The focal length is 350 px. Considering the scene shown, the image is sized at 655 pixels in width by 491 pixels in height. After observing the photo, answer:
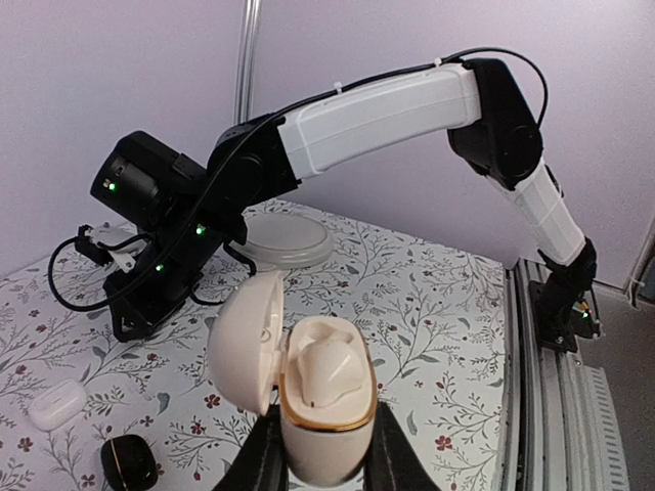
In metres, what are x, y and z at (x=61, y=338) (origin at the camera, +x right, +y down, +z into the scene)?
(-0.319, 0.118, 0.330)

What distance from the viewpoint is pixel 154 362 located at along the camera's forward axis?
1.096ft

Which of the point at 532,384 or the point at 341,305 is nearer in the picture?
the point at 532,384

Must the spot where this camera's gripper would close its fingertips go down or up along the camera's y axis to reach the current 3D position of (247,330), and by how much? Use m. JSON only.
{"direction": "up", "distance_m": 0.033}

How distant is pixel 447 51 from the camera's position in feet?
1.992

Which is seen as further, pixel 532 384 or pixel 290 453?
pixel 532 384

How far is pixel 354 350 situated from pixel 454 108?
262 mm

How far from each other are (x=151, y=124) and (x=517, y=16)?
766mm

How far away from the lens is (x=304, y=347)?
7.7 cm

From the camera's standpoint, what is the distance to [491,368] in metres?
0.381

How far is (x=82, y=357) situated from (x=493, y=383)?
479 millimetres

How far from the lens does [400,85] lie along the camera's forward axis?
0.258 m

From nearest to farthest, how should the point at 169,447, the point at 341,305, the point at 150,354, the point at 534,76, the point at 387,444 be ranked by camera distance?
the point at 387,444, the point at 169,447, the point at 150,354, the point at 341,305, the point at 534,76

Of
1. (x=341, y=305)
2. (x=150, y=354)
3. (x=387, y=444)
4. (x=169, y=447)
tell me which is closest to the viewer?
(x=387, y=444)

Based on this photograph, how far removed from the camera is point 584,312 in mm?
489

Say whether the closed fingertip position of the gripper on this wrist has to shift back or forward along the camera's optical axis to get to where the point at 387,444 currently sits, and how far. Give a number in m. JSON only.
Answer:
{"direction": "back", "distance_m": 0.028}

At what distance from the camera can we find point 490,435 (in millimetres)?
290

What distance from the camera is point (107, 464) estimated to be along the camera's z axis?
0.648 ft

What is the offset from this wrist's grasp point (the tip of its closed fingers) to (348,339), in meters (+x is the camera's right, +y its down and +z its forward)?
(0.005, -0.028, -0.013)

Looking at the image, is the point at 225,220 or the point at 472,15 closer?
the point at 225,220

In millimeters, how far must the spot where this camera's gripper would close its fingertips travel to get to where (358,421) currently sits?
32

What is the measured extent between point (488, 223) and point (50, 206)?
2.806 feet

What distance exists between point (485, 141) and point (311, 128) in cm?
16.0

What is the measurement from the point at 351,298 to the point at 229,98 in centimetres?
61.1

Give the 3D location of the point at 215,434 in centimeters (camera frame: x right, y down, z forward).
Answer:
(-9.8, 17.4, 27.1)

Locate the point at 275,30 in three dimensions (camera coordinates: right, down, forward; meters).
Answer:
(-0.120, -0.518, 0.748)

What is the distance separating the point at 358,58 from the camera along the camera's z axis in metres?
0.693
